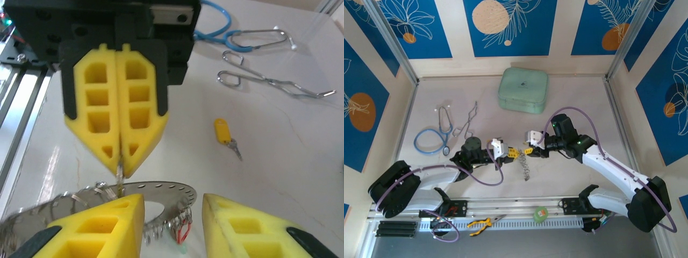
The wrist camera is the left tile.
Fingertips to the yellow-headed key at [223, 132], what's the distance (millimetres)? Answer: I estimate 253 millimetres.
